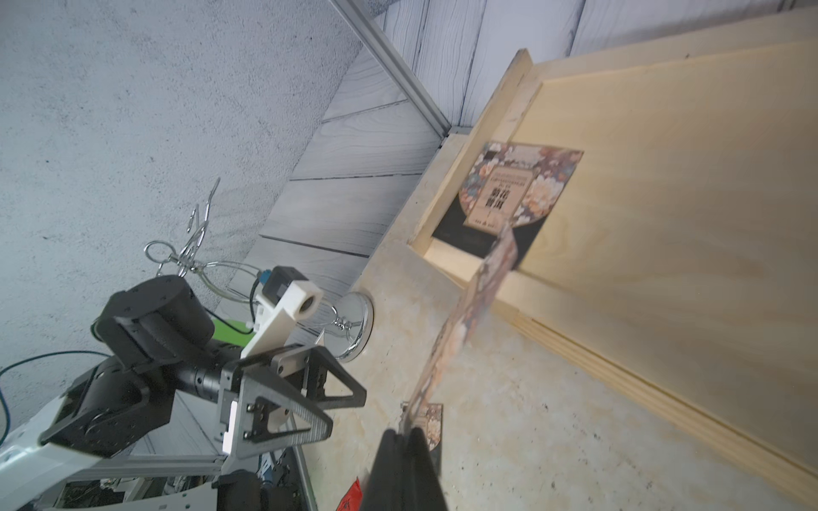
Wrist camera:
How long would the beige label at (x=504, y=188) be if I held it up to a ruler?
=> approximately 4.9cm
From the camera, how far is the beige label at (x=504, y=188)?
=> approximately 21.0cm
